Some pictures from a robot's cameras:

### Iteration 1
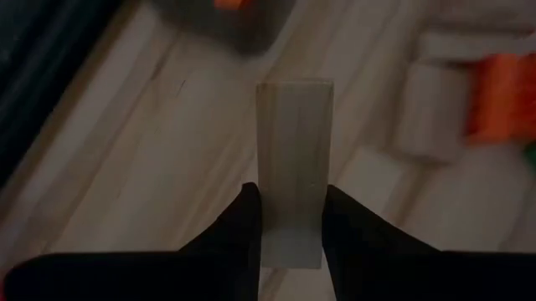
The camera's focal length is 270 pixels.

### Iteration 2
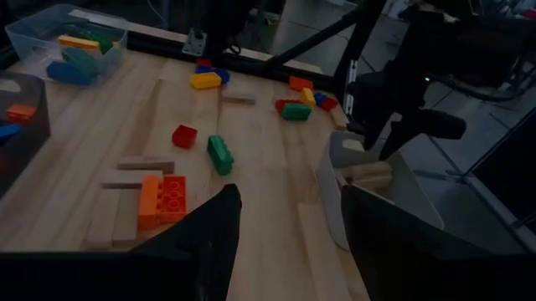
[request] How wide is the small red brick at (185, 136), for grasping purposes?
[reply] 3.9 centimeters

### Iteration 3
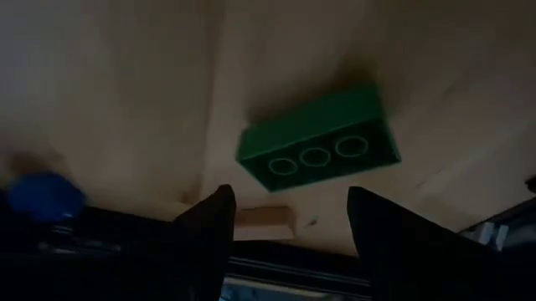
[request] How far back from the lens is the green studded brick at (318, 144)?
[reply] 11.4 centimeters
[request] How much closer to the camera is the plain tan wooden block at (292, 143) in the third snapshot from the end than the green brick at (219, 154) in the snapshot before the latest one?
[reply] 33.7 centimeters
